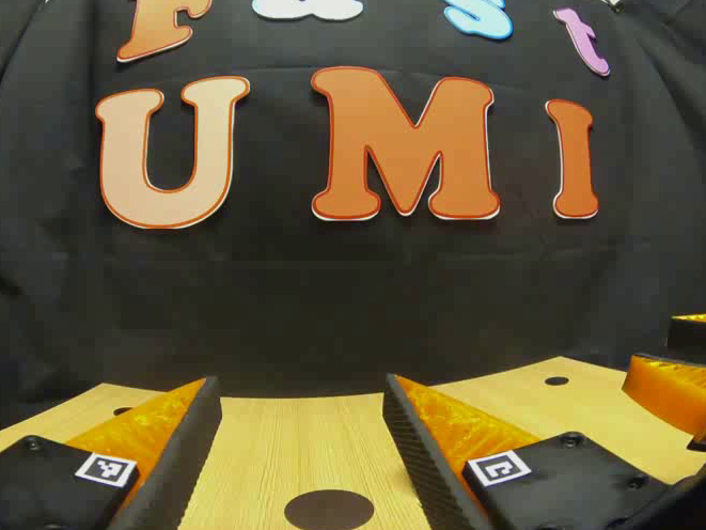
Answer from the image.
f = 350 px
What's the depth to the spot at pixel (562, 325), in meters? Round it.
Its depth is about 0.66 m.

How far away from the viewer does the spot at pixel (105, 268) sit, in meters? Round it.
It's 0.49 m away.

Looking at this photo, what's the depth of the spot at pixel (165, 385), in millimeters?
529 mm from the camera.

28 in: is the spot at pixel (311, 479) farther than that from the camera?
nope

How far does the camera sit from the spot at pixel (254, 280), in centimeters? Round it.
Its depth is about 54 cm.

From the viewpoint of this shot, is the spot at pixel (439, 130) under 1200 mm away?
yep

